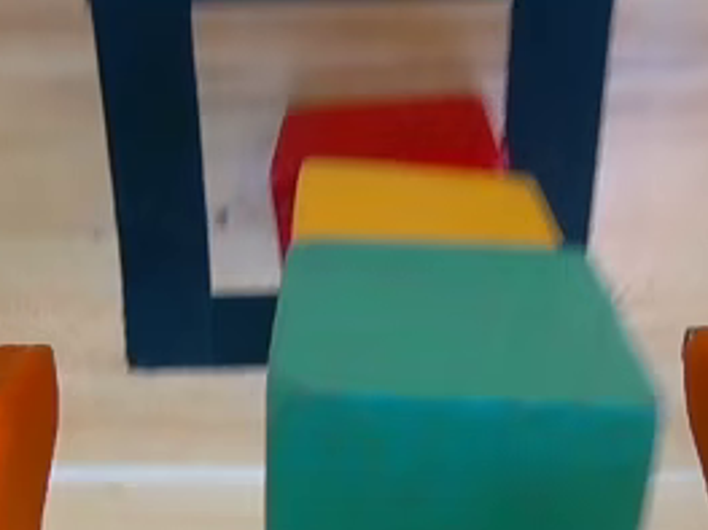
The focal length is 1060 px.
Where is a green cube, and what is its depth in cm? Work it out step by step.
Location: (461, 402)
Edges: (267, 447), (652, 447)
Size in the image = 652 - 267 = 385 px
Real size ≈ 3.9 cm
Depth = focal length × real size / size in the image = 1060 × 3.9 / 385 = 10.7 cm
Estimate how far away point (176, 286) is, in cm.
23.6
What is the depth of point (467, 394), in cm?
10.6
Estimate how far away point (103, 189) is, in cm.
22.6
